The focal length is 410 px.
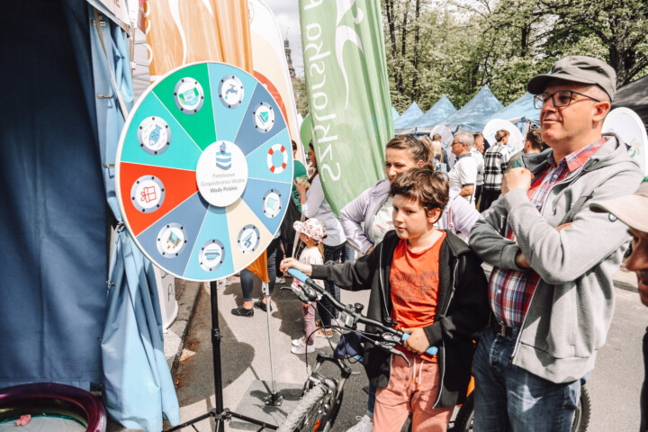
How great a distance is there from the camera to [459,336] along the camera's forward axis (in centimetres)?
187

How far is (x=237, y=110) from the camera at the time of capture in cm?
217

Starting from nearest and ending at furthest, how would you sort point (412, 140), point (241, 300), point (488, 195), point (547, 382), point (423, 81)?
point (547, 382) → point (412, 140) → point (241, 300) → point (488, 195) → point (423, 81)

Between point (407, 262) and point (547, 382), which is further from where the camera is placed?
point (407, 262)

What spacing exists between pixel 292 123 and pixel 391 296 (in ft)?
14.9

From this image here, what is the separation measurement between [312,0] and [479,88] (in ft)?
78.7

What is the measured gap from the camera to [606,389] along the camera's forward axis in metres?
3.43

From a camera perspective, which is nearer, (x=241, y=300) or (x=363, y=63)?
(x=363, y=63)

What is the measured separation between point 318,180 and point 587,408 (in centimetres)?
277

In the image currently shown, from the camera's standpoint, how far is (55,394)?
248 centimetres

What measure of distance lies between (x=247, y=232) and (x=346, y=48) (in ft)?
5.52

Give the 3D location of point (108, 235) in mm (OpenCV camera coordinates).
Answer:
(-1413, 127, 2701)

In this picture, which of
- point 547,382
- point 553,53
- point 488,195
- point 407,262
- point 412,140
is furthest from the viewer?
point 553,53

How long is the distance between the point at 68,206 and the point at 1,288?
2.51 feet

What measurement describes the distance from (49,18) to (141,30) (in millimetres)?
777

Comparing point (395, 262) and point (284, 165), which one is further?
point (284, 165)

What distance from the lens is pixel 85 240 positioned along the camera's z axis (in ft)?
9.40

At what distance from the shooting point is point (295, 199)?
207 inches

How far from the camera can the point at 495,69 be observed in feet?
72.1

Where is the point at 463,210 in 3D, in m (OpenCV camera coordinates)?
(0.82, -0.03, 2.42)

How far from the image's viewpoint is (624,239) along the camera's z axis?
1.43m

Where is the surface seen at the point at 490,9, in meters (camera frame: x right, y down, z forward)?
(9.08, -11.29, 22.53)

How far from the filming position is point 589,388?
3438mm
